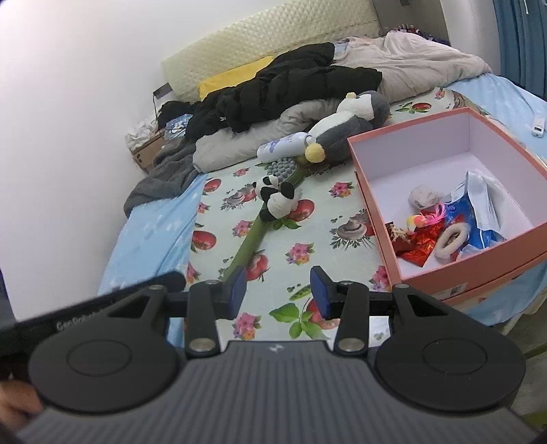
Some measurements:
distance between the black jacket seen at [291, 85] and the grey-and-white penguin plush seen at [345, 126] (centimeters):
32
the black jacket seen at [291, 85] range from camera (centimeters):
77
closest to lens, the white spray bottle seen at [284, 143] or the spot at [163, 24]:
white spray bottle seen at [284, 143]
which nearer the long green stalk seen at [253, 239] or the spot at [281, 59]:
long green stalk seen at [253, 239]
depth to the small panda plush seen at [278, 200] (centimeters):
53
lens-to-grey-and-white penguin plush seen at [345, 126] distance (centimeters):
57
